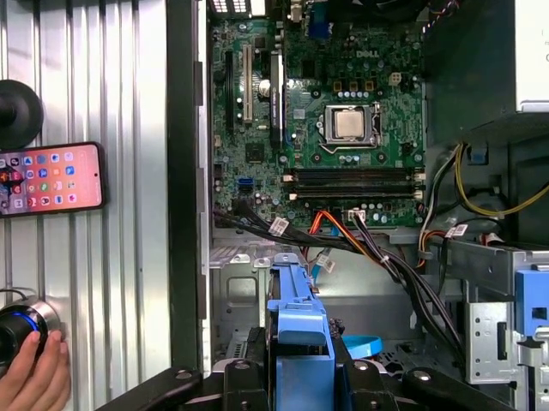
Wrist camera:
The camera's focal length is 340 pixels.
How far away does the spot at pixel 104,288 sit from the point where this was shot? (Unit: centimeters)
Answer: 40.8 cm
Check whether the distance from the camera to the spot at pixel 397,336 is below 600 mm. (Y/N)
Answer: Y
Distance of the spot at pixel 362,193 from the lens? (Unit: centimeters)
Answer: 38.5 cm
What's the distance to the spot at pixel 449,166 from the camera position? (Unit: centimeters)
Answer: 38.4 cm
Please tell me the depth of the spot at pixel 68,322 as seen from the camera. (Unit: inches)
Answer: 16.1 in
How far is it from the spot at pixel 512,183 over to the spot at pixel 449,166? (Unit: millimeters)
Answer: 85 mm
